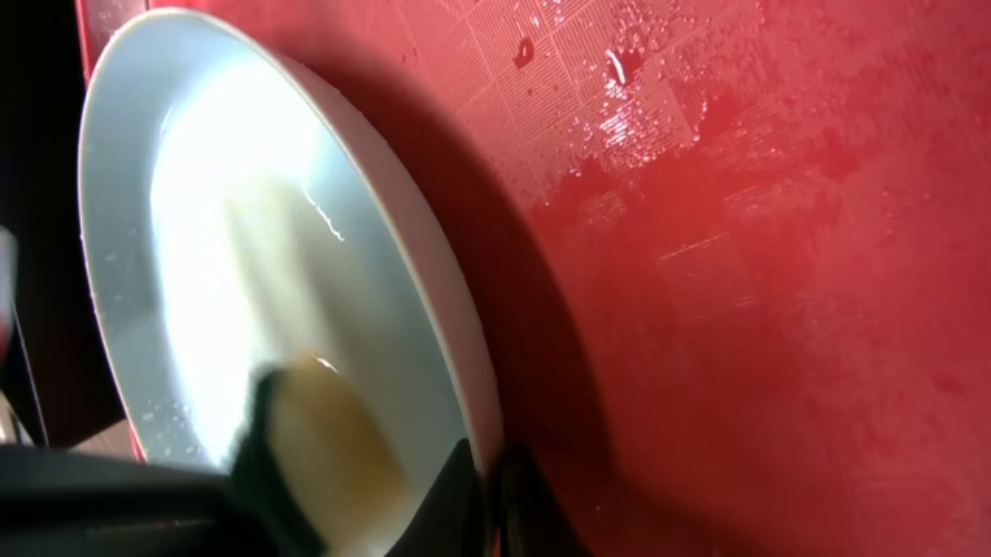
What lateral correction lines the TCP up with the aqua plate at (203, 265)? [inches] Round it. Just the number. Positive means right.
-4

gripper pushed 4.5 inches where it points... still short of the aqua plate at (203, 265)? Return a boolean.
False

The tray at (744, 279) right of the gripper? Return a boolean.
True

